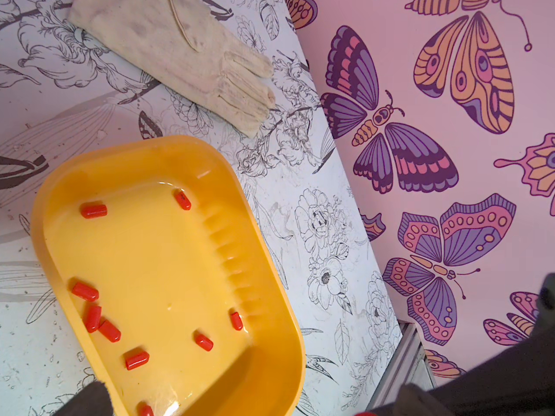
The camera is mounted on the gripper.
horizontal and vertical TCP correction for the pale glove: Left: 3.2 in and up: 4.6 in
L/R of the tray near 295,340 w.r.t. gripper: Right
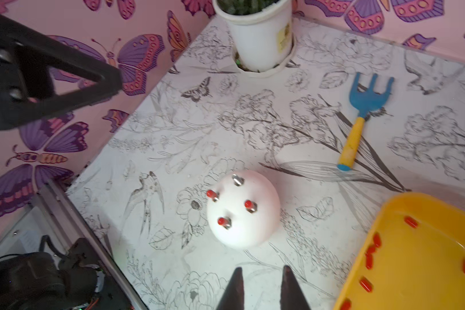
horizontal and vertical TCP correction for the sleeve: Right: 6.2 in and down: 7.6 in
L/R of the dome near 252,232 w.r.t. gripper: Left
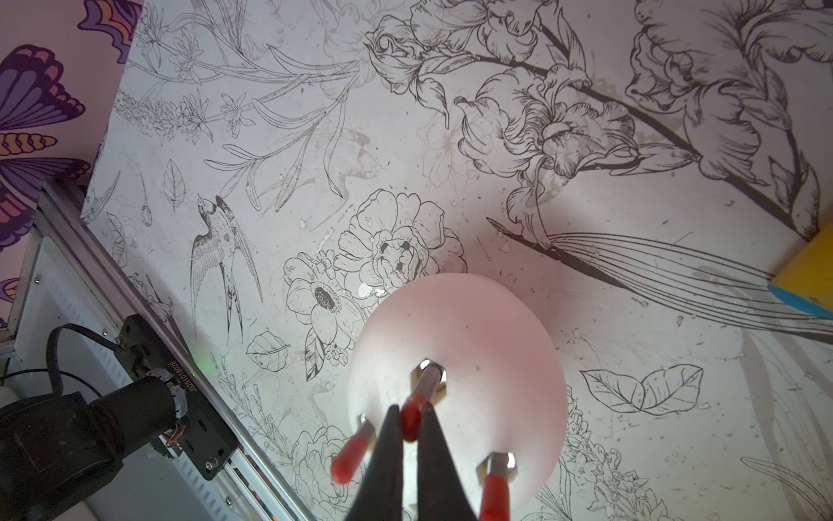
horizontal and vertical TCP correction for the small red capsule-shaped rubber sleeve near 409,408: Left: 0.0 in and up: 0.2 in
